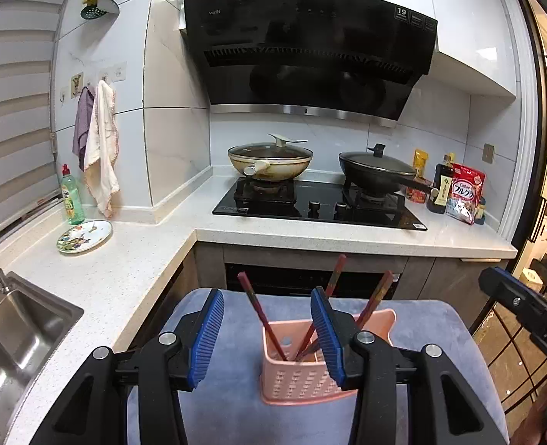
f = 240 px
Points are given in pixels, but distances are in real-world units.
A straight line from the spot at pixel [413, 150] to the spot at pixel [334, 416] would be 124 centimeters long.
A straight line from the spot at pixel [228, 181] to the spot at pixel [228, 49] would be 60 centimeters long.
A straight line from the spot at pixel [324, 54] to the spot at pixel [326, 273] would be 79 centimeters long.
